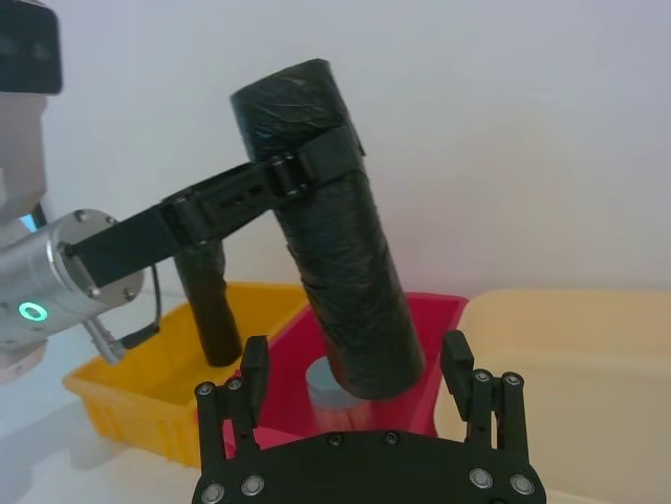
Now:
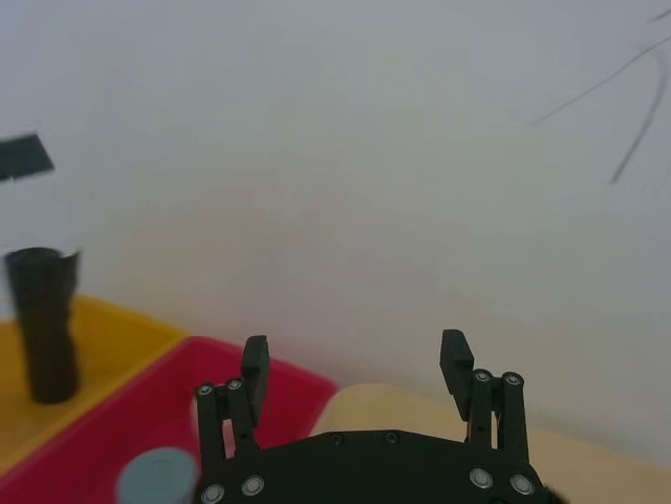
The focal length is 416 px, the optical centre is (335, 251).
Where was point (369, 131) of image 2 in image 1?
[441, 61]
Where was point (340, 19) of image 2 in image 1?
out of view
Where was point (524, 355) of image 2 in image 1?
[653, 232]
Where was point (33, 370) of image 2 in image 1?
[206, 337]
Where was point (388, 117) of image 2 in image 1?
[455, 42]
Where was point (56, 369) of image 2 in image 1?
[222, 334]
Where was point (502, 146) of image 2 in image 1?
[574, 29]
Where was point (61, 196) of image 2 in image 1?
hidden
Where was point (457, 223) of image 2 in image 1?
[547, 119]
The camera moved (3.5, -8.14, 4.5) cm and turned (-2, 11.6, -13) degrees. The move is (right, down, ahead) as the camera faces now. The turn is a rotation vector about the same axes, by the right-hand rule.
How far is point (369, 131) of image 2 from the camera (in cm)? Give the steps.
Match in image 1: (441, 61)
Lens distortion: small
With the camera's turn undone = (441, 61) rotated by (2, -11.6, 13) degrees = (396, 70)
Disparity in y = 70 - 131 = -61 px
Pixels from centre = 70 - 251 = -181 px
Depth = (focal length * move down - pixels from centre * move ahead) / disparity = (416 * (-8.14) - (-181) * 4.5) / (-61) = (-3386.24 - (-814.5)) / (-61) = -2571.74 / (-61) = 42.2 cm
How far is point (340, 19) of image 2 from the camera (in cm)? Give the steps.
Match in image 1: out of view, so can't triangulate
Estimated depth ≈ 39.7 cm
